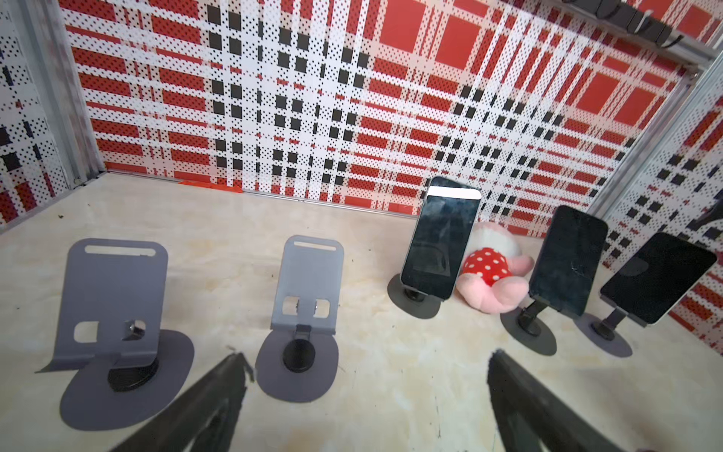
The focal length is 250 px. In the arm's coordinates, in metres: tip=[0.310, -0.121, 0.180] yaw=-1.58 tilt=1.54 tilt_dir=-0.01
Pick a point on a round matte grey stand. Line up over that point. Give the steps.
Round matte grey stand: at (420, 306)
Going straight down, the gripper lands: below the picture
Offset right in the picture ≈ 0.124 m
Offset up in the picture ≈ 0.216 m
Picture right, in the arm's axes = (cos(yaw), sin(yaw)) = (cos(-1.58), sin(-1.58)) = (-0.009, -1.000)
Picture up, in the arm's axes = (-sin(yaw), cos(yaw)) = (1.000, -0.009)
Move = offset right × picture right + offset up × picture up = 0.124 × (-0.009, -1.000) + 0.216 × (1.000, -0.009) = (0.215, -0.126) m
Target = tip + move = (0.310, -0.121) + (0.215, -0.126) = (0.525, -0.247) m
Distance to move = √(0.215² + (-0.126)²) = 0.249 m
Lined up before moving (within 0.02 m)? 0.249 ≥ 0.02, so no
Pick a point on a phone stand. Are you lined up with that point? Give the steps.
Phone stand: at (139, 363)
Going straight down, the gripper lands: below the picture
Offset right in the picture ≈ -0.142 m
Offset up in the picture ≈ 0.061 m
Picture right, in the arm's axes = (cos(yaw), sin(yaw)) = (cos(-1.58), sin(-1.58)) = (-0.009, -1.000)
Picture up, in the arm's axes = (-sin(yaw), cos(yaw)) = (1.000, -0.009)
Move = offset right × picture right + offset up × picture up = -0.142 × (-0.009, -1.000) + 0.061 × (1.000, -0.009) = (0.062, 0.141) m
Target = tip + move = (0.310, -0.121) + (0.062, 0.141) = (0.372, 0.020) m
Distance to move = √(0.062² + 0.141²) = 0.154 m
Lined up (within 0.02 m)? 0.154 ≥ 0.02, so no
